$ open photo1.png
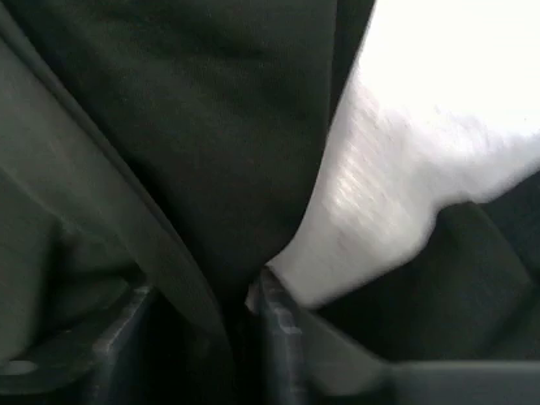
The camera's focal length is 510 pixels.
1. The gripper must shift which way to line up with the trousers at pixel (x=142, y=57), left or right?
Left
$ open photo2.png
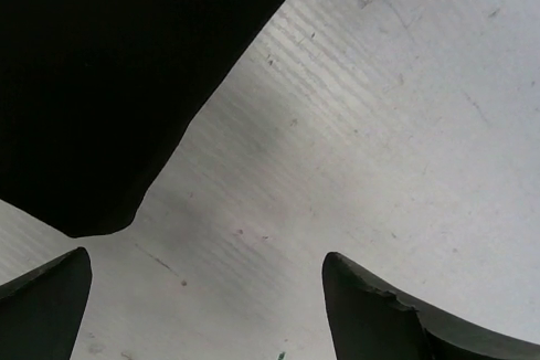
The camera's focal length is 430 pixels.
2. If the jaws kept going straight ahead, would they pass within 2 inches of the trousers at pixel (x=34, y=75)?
No
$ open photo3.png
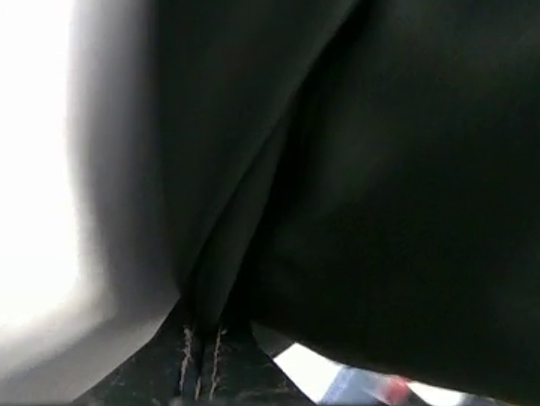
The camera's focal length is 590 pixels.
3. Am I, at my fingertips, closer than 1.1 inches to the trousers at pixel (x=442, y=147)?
No
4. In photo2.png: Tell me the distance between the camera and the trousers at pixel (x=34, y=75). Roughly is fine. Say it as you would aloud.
Six inches
